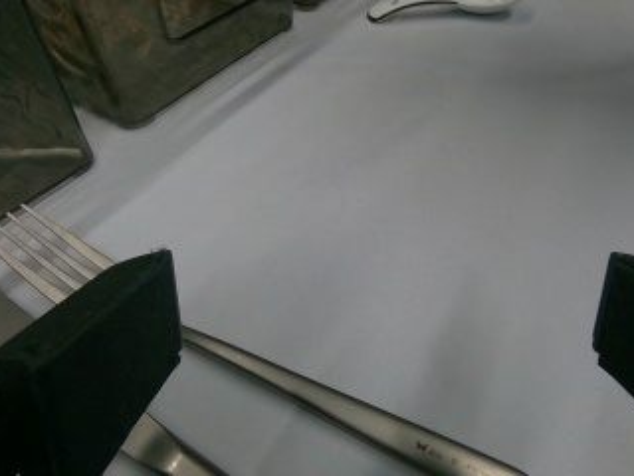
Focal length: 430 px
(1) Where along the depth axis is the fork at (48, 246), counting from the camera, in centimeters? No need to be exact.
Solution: 18 centimeters
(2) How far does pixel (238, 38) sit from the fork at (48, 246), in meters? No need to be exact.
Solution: 0.16 meters
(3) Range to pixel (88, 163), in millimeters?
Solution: 208 millimeters
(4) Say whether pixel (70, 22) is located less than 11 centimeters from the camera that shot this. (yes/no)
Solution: no
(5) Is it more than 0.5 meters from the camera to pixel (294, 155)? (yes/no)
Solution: no
